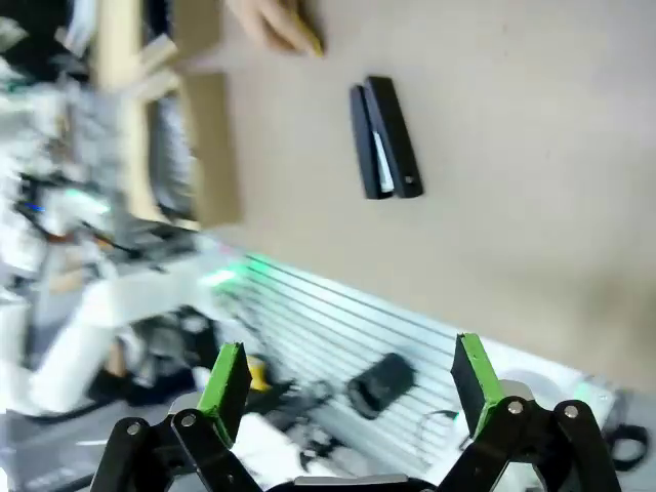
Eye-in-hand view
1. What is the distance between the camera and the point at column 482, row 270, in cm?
32.7 cm
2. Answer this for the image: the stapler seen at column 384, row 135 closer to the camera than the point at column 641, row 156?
no
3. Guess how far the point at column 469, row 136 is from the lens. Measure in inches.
11.8 in
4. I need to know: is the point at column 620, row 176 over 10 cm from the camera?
yes
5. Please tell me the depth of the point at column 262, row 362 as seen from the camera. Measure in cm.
97.4 cm
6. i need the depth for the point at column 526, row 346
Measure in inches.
12.2 in
